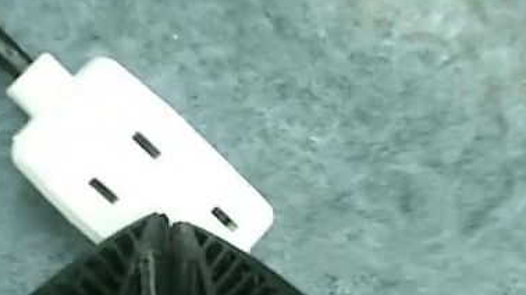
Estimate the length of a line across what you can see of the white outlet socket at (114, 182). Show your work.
Real size ≈ 3.1 cm
Endpoints: (73, 225), (180, 117)
Size in the image = √((180 - 73)² + (225 - 117)²) = 152 px
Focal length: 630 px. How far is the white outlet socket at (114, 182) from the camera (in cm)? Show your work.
Distance = focal length · real size / size in the image = 630 · 3.1 / 152 = 12.8 cm
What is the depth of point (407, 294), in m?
0.156
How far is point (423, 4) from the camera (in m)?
0.130
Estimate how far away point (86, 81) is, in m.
0.128
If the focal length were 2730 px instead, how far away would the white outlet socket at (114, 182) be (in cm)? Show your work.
Distance = focal length · real size / size in the image = 2730 · 3.1 / 152 = 55.7 cm
